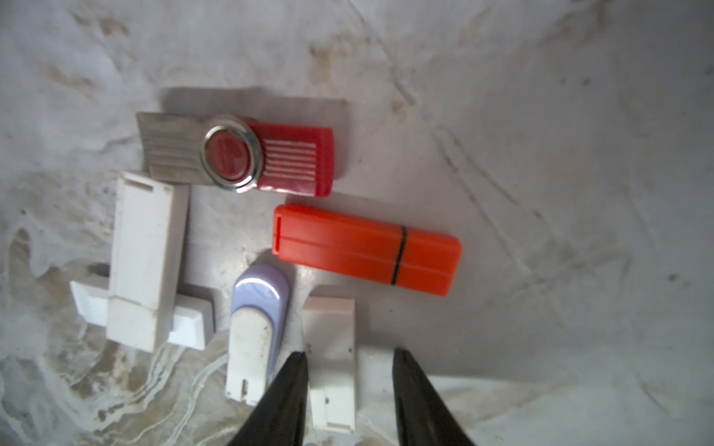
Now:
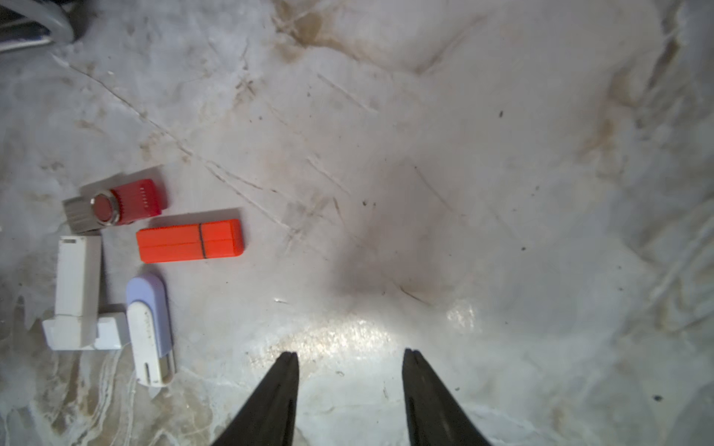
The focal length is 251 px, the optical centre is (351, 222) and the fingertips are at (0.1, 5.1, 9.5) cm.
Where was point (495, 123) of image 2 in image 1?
out of view
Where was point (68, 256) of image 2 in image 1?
[135, 209]
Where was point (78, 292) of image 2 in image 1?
[155, 275]
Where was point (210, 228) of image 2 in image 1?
[418, 247]
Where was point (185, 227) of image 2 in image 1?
[372, 229]
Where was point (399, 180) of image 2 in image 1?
out of view
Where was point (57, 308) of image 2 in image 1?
[115, 287]
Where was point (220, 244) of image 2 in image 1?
[425, 274]
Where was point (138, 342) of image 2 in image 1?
[240, 355]
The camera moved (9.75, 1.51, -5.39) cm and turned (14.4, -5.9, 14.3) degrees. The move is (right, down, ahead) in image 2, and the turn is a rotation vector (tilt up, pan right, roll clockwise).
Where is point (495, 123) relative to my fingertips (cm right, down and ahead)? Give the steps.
In image 1: out of view, so can't triangulate
Estimated depth ≈ 10.1 cm
Right of the camera ≈ 5.8 cm
Down from the camera ≈ -3.7 cm
Offset = (right, down, depth) - fingertips = (5.8, -3.7, 10.1) - (0.1, 5.1, 9.5) = (5.7, -8.8, 0.6) cm
Is that point where the fingertips would close? no
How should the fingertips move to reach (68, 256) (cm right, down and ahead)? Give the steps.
In image 1: (135, 209)
Lens distortion: small
Without the rotation = (135, 209) rotated by (-14.4, 5.9, -14.3) degrees = (179, 320)
Parallax in x = 179 - 68 = 111 px
Pixels from centre = 179 - 351 = -172 px
Depth = (focal length · move right - pixels from centre · move ahead) / parallax = (251 · 9.75 - (-172) · (-5.39)) / 111 = (2447.25 - 927.08) / 111 = 1520.17 / 111 = 13.7 cm
Right of the camera ≈ -15.5 cm
Down from the camera ≈ 1.7 cm
Offset = (right, down, depth) - fingertips = (-15.5, 1.7, 13.7) - (0.1, 5.1, 9.5) = (-15.6, -3.4, 4.2) cm
Is that point where the fingertips would close? no
